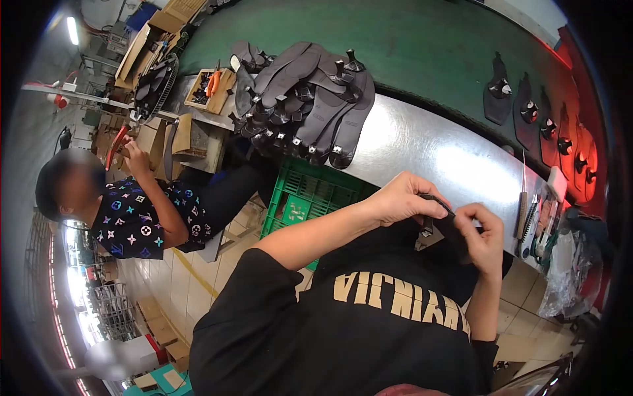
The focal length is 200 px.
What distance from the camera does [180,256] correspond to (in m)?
2.14

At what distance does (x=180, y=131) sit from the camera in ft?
2.09

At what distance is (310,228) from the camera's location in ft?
1.01

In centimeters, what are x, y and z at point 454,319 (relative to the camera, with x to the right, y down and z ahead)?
(19.1, 16.3, 18.5)

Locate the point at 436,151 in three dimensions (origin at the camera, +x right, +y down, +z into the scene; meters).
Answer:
(0.251, -0.095, 0.347)

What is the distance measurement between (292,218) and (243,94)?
45.6 centimetres

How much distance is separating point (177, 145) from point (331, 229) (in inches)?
27.54

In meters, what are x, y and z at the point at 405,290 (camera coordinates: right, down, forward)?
(0.121, 0.119, 0.223)

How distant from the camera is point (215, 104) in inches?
21.75

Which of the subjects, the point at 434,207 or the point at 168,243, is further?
the point at 168,243

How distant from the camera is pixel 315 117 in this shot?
41.2 cm

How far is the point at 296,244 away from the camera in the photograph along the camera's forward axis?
31.2cm

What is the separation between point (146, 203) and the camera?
0.53 meters

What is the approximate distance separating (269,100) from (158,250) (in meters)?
0.54

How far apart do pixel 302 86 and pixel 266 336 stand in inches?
18.52

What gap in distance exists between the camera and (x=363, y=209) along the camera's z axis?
27.8 centimetres

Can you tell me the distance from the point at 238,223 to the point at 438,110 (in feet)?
5.01

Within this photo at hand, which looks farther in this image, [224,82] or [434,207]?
[224,82]

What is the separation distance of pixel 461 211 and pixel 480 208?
0.03 meters

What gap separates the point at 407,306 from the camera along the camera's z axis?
0.20 meters
